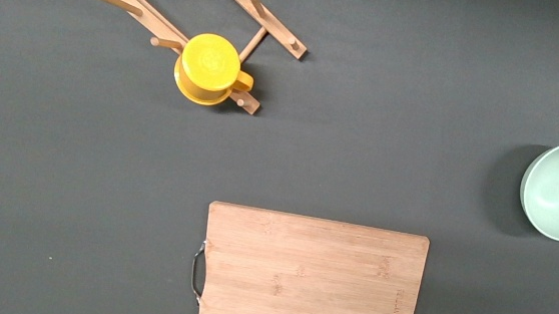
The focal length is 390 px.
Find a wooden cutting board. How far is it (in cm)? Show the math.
Location: (304, 290)
Opposite edges: (206, 273), (413, 309)
Size in pixels = √((413 - 206)² + (309 - 273)²) = 210 px
Actual size ≈ 32.5 cm
Depth = focal length × actual size / size in pixels = 390 × 32.5 / 210 = 60.4 cm
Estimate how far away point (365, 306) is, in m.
0.596
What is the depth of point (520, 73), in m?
0.533
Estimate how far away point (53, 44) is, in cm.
56.5
